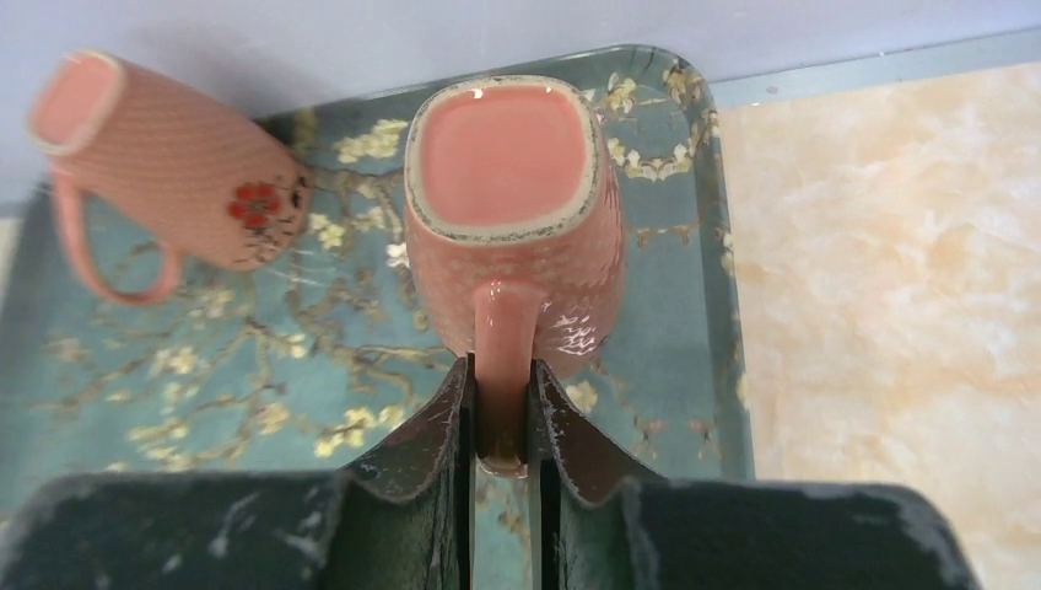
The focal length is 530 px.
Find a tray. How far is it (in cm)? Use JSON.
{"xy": [258, 375], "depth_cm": 28.6}
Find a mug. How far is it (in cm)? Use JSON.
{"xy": [146, 144], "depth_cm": 22.7}
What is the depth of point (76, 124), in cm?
21.8
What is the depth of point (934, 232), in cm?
21.6
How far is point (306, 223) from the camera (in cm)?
30.2
